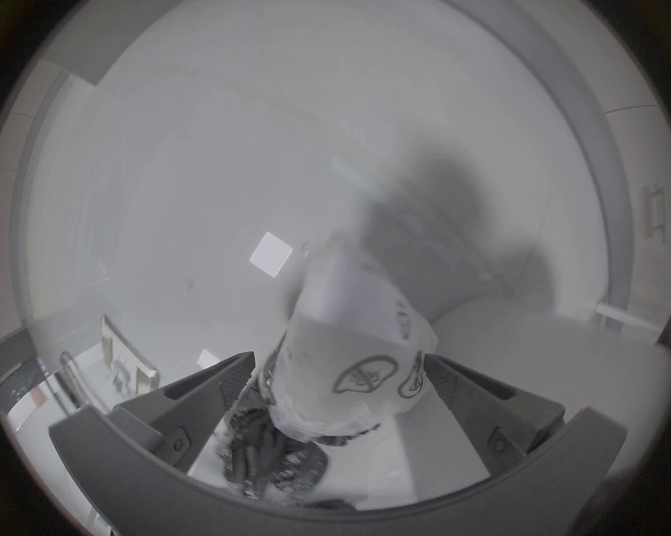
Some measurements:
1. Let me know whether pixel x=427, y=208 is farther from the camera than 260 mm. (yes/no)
No
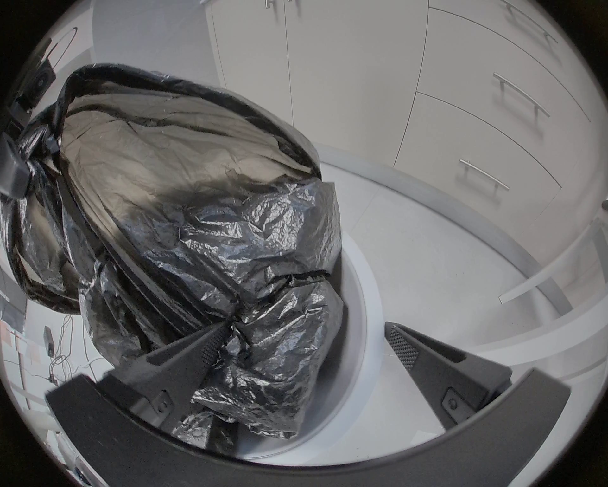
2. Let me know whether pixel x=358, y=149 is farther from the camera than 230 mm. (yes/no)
Yes
